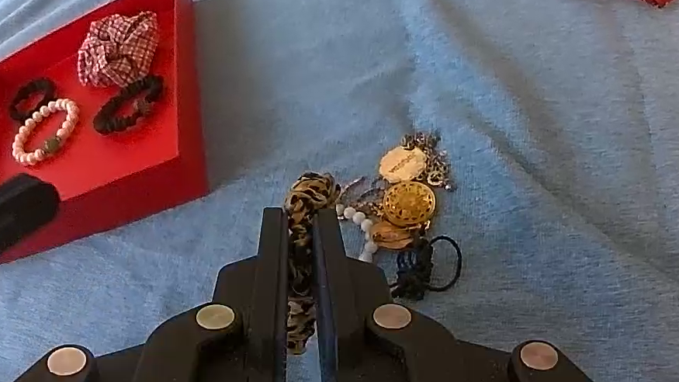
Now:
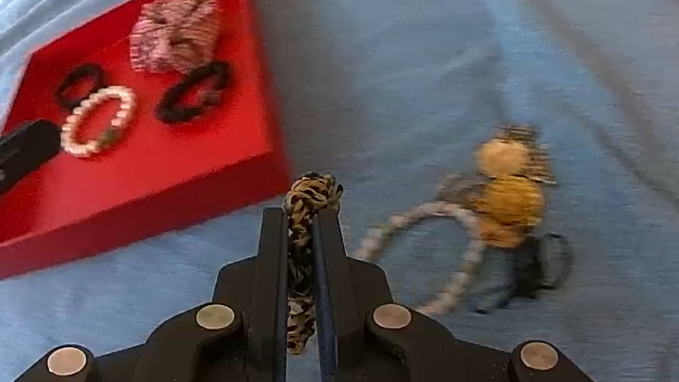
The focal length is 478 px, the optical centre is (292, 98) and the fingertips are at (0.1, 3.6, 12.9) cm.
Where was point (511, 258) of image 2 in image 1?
[402, 260]
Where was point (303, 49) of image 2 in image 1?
[230, 65]
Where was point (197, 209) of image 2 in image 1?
[123, 212]
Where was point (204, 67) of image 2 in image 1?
[140, 81]
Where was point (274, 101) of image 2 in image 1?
[200, 113]
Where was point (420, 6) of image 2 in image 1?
[342, 22]
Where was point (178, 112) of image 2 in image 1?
[114, 123]
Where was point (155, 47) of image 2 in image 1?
[96, 62]
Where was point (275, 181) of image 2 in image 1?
[194, 186]
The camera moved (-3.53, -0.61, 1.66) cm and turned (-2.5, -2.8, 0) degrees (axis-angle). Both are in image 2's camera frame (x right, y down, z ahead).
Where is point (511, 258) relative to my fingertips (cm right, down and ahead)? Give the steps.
Same point in image 1: (402, 260)
Lens distortion: too large to triangulate
Estimated depth ≈ 18.0 cm
Right of the camera ≈ 9.4 cm
Down from the camera ≈ 6.8 cm
From the fingertips = (right, down, depth) - fingertips = (9.4, 6.8, 18.0) - (0.1, 3.6, 12.9) = (9.3, 3.2, 5.1) cm
Between the fingers? no
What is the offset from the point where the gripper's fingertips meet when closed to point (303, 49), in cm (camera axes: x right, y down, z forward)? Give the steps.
Same point in image 1: (230, 65)
Lens distortion: small
With the camera's turn undone = (230, 65) rotated by (2.5, 2.8, 0) degrees = (253, 44)
Disparity in x = 253 - 303 = -50 px
Pixels from centre = 253 - 292 = -39 px
Depth = (focal length · move right - pixels from centre · move ahead) / disparity = (478 · (-3.53) - (-39) · 1.66) / (-50) = (-1687.34 - (-64.74)) / (-50) = -1622.6 / (-50) = 32.5 cm
Right of the camera = (x - centre x) · depth / focal length = (303 - 292) · 32.5 / 478 = 0.7 cm
Down from the camera = (y - centre y) · depth / focal length = (49 - 98) · 32.5 / 478 = -3.3 cm
From the fingertips = (right, down, depth) - fingertips = (0.7, -3.3, 32.5) - (0.1, 3.6, 12.9) = (0.6, -6.9, 19.6) cm
Between the fingers? no
